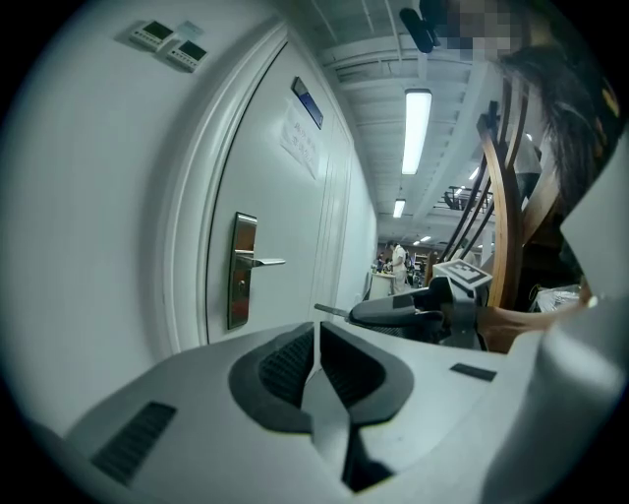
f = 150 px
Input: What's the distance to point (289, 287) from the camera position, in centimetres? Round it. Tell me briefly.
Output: From the lens, point (289, 287) is about 62 cm away.
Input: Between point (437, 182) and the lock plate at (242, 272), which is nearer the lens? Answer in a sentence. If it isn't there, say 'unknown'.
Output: Between the lock plate at (242, 272) and point (437, 182), the one more in the foreground is the lock plate at (242, 272).
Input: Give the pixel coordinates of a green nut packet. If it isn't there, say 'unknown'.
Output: unknown
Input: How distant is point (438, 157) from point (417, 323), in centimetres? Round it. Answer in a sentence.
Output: The real-world distance between point (417, 323) and point (438, 157) is approximately 250 cm.
